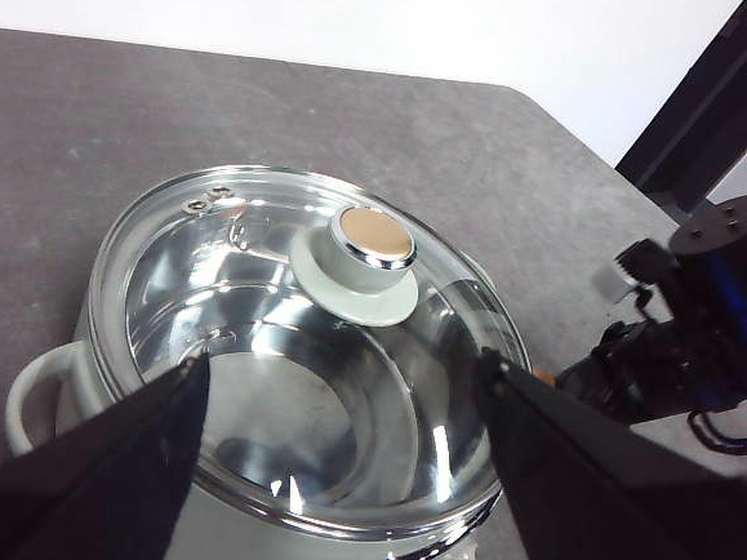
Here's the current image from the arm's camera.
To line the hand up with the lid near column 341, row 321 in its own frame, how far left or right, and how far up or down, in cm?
Move the gripper 0.1cm to the left and 6.3cm down.
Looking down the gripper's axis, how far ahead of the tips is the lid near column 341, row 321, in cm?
14.4cm along the approach axis.
